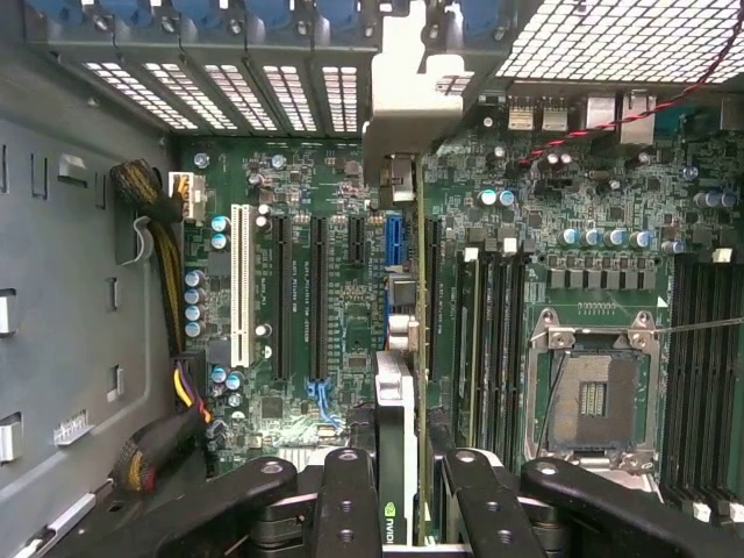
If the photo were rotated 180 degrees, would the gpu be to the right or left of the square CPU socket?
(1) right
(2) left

1

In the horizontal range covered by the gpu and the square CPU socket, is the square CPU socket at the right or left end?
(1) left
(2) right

2

